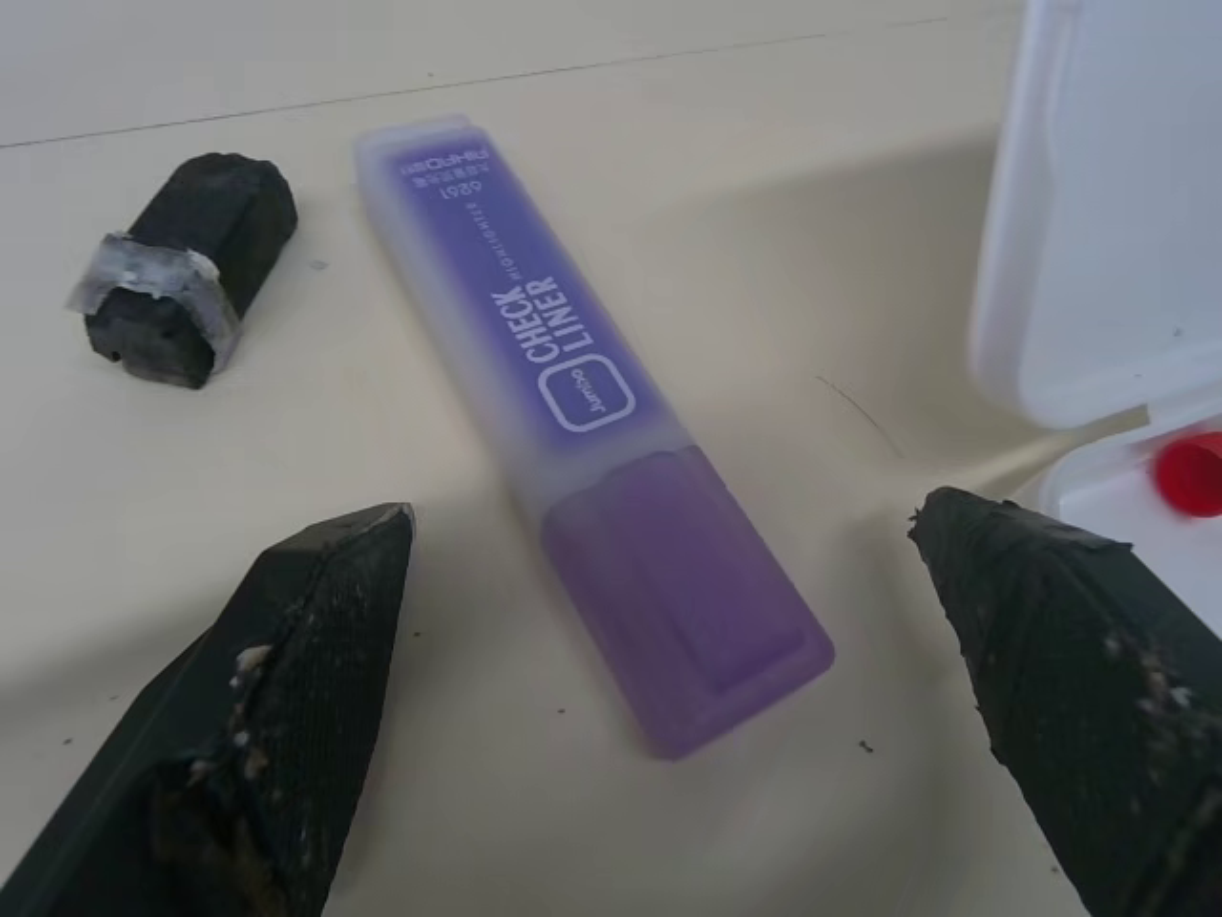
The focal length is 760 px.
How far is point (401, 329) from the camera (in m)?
0.130
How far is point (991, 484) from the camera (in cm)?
12.6
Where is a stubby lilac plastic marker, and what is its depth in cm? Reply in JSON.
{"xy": [707, 635], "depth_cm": 9.5}
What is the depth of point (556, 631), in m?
0.105
